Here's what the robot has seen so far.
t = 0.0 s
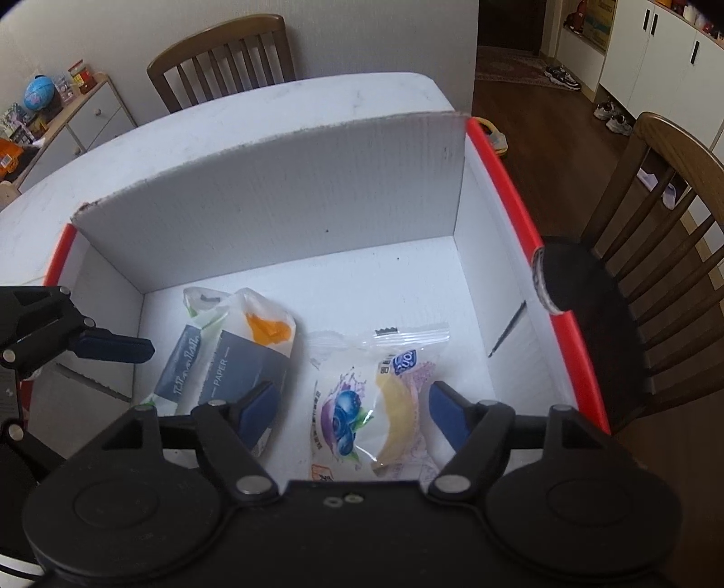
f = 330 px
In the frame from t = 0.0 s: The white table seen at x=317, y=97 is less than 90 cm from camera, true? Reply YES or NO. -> YES
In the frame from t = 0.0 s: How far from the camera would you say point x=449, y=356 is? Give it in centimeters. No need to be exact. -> 21 cm
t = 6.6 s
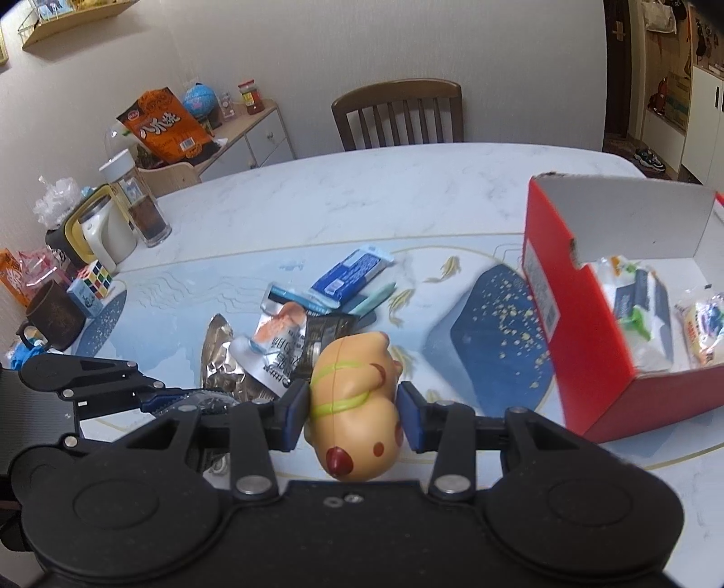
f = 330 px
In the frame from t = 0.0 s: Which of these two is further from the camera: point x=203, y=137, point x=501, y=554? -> point x=203, y=137
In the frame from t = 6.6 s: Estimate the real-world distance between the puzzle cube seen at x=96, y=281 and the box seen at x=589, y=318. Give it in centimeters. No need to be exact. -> 71 cm
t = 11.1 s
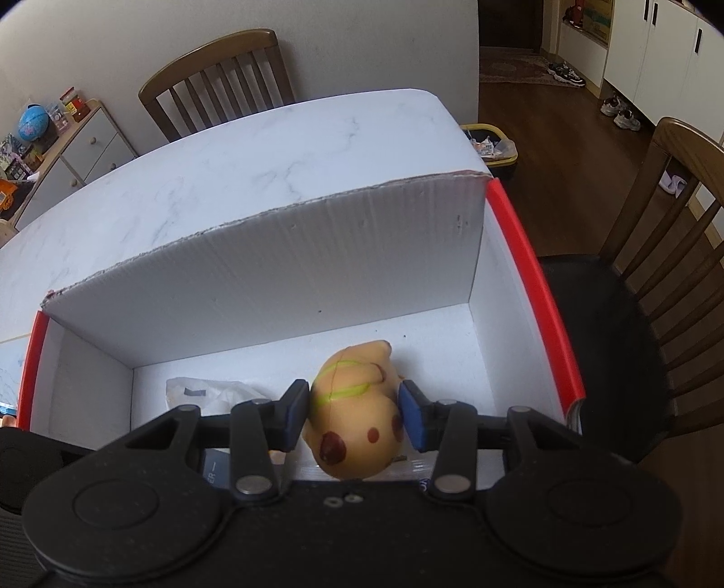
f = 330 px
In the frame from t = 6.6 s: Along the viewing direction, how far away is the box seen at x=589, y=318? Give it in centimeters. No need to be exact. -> 18 cm
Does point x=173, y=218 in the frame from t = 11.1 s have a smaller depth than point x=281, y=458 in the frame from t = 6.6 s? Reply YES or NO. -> NO
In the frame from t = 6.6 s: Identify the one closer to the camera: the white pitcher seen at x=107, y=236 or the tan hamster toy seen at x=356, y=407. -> the tan hamster toy
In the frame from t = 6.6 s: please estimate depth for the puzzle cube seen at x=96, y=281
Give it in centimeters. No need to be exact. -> 49 cm
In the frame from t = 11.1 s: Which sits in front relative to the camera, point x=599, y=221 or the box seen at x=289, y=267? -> the box seen at x=289, y=267
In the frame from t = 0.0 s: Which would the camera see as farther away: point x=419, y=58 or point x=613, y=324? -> point x=419, y=58
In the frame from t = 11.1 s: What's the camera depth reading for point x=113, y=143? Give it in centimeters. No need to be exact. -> 88 cm
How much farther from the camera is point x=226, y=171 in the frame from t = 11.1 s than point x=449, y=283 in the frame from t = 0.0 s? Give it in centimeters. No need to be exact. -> 11 cm
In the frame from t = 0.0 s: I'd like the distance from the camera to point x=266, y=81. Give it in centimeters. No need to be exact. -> 89 cm
